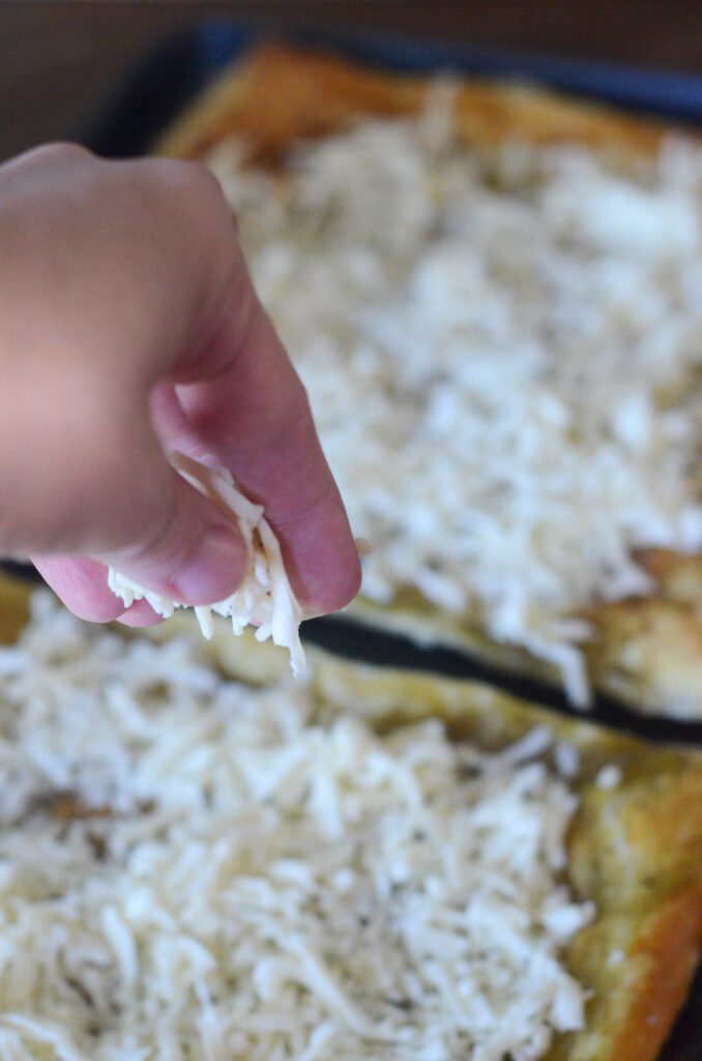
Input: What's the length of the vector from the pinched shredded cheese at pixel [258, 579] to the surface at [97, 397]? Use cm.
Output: 7.3 cm or so.
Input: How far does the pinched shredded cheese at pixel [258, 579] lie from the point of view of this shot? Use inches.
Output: Maybe 11.1 in.
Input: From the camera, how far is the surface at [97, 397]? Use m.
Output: Maybe 0.216 m.
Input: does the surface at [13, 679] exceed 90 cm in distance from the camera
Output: No.
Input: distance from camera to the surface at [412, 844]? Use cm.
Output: 36.5 cm, roughly.
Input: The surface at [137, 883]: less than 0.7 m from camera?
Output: Yes.
